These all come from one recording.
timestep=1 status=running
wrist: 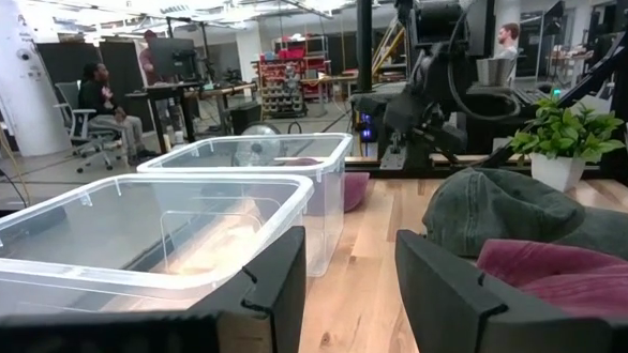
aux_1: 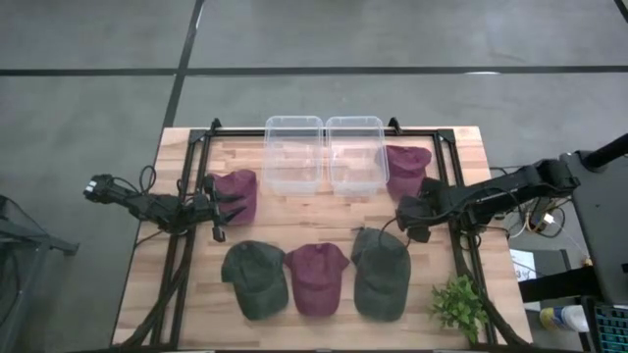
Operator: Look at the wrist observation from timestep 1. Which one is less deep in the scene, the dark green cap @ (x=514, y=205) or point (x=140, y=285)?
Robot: point (x=140, y=285)
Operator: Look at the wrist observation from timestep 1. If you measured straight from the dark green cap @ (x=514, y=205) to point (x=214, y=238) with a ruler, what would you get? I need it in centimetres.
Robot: approximately 38.1 cm
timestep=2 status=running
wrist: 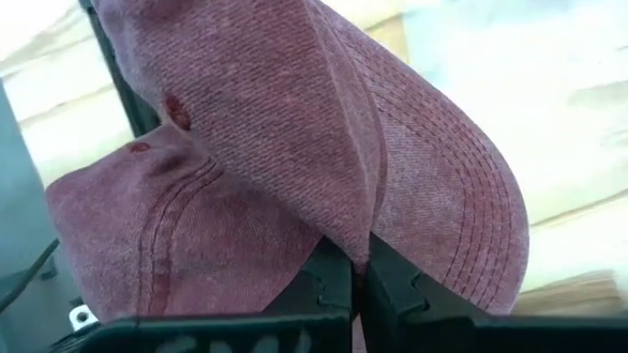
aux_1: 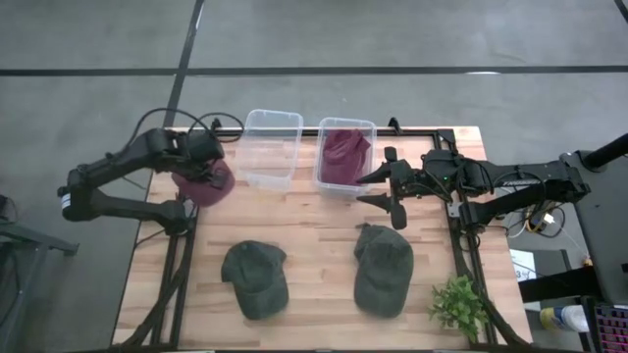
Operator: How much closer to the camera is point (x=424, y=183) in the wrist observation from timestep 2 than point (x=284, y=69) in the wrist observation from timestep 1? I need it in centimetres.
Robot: 464.2 cm
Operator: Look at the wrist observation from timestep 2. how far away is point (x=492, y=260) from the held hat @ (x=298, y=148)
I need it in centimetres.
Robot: approximately 8.9 cm
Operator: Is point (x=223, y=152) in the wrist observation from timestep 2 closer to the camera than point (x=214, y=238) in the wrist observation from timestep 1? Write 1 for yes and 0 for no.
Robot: 1
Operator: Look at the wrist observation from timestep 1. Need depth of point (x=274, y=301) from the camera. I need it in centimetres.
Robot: approximately 6.2 cm
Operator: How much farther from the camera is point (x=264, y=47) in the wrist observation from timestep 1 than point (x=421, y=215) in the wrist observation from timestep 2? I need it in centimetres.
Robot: 489.7 cm
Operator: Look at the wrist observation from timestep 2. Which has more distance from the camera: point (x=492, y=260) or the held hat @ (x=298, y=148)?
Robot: point (x=492, y=260)
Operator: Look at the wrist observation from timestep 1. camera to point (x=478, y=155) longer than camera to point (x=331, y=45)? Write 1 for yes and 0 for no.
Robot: 0
